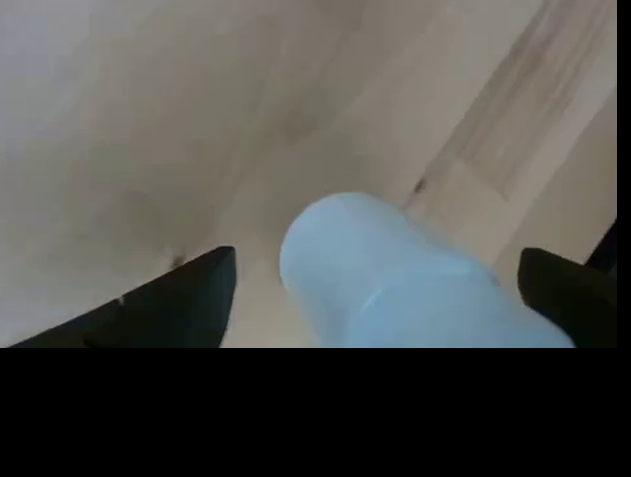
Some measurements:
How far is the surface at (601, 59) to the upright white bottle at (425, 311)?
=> Roughly 12.5 cm
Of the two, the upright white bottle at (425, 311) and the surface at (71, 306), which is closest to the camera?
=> The upright white bottle at (425, 311)
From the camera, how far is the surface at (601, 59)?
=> Roughly 14.4 cm
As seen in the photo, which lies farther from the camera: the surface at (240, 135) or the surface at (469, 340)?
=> The surface at (240, 135)
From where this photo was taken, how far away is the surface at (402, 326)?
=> Roughly 7.3 cm
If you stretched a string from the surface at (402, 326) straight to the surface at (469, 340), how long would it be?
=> Roughly 1.2 cm
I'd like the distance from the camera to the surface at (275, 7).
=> Roughly 10.8 cm
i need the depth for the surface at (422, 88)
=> Roughly 12.5 cm
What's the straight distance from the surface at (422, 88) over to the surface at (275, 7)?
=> Roughly 4.8 cm
